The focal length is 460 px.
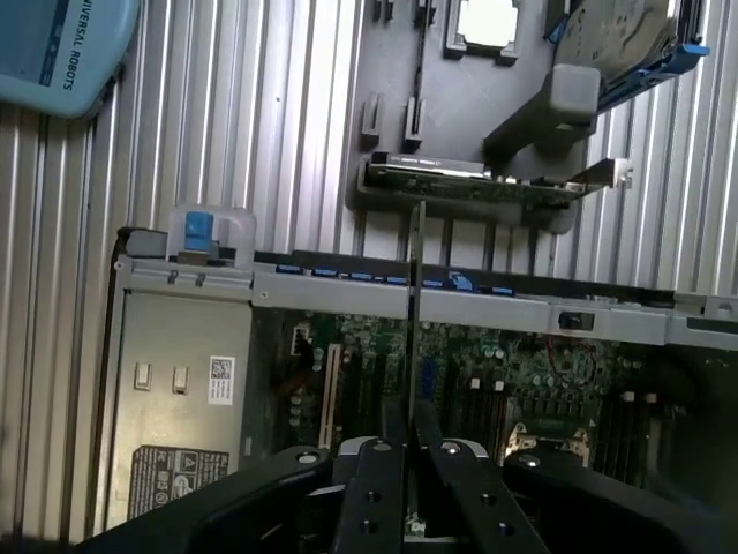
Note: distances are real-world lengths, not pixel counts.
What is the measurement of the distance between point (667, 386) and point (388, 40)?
1.270 feet

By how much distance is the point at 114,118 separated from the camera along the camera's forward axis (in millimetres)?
391

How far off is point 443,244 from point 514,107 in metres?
0.136

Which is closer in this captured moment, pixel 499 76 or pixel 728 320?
pixel 728 320

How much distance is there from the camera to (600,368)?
1.318ft

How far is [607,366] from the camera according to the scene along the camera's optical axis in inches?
15.84

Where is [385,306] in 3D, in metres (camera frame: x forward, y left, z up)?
(0.238, -0.009, -0.013)

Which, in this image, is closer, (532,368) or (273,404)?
(273,404)

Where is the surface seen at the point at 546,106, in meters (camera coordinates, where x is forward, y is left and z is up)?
(0.270, -0.106, 0.105)

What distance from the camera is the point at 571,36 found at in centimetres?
36.6

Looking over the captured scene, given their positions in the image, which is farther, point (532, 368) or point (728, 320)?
point (532, 368)

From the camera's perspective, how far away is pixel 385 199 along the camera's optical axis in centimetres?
40.3

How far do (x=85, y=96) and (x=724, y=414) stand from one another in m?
0.549

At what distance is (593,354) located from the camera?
401 mm

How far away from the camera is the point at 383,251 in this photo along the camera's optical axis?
0.407 meters

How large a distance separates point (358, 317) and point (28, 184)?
30.7cm

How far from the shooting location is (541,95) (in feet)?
0.915

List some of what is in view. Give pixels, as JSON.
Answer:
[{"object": "ram", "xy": [415, 290]}]
